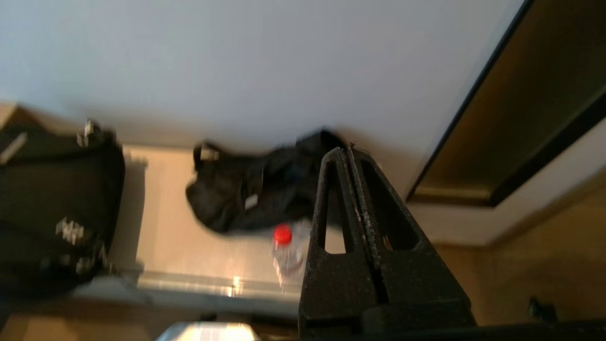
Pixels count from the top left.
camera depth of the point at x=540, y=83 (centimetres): 58.3
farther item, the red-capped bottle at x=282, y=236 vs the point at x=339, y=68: point at x=339, y=68
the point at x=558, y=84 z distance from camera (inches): 23.1
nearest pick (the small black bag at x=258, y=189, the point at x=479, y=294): small black bag at x=258, y=189
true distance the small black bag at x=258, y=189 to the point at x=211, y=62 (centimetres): 28.0
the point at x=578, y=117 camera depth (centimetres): 66.9
